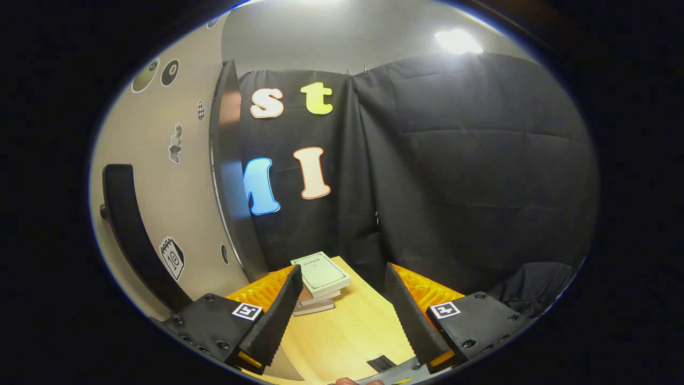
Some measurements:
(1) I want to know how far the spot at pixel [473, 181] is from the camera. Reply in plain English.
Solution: Depth: 58.4 cm.
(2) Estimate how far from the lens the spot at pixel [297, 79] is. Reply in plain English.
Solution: The camera is 81.9 cm from the spot at pixel [297, 79].
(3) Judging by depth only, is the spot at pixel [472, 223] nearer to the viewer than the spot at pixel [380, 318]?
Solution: no
